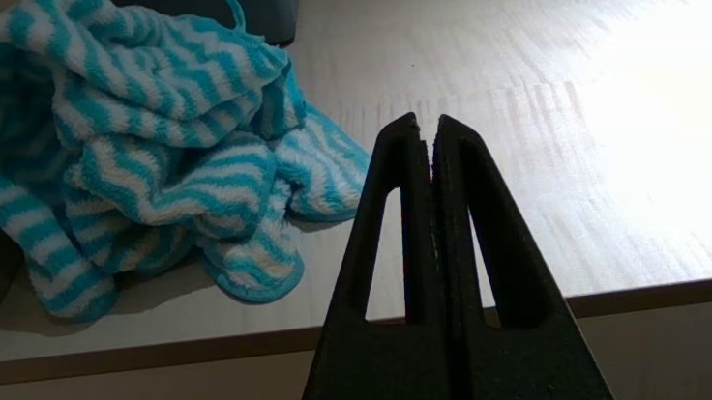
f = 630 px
Q1. Tell me: point [321, 216] or point [599, 299], which is nearer the camera?
A1. Point [599, 299]

Q2. what is distance of point [114, 255] to the camera
Give it in cm. No need to be exact.
A2. 35 centimeters

Q3. Estimate depth: point [65, 203]. Give it in cm. No need to be exact.
A3. 34 centimeters

